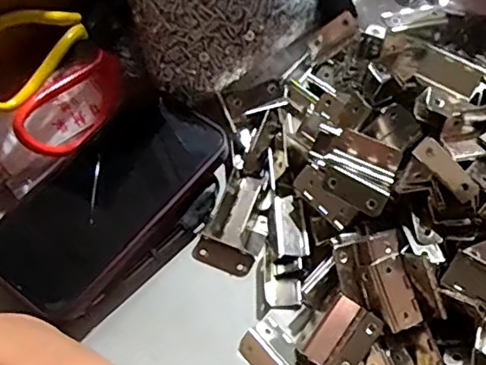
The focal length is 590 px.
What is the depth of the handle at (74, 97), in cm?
39.5
